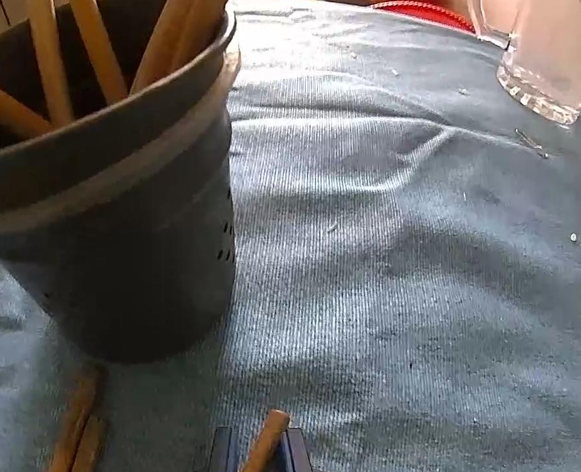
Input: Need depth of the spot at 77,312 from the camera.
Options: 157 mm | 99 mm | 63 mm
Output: 99 mm
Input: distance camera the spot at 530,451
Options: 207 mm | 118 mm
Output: 118 mm
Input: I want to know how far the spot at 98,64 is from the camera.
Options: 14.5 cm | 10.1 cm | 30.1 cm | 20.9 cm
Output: 10.1 cm
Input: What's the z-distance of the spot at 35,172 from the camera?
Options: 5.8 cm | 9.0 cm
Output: 5.8 cm
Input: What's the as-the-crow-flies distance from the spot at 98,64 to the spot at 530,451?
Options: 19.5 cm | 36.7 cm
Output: 19.5 cm
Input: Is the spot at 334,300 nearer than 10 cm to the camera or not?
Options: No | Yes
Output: No
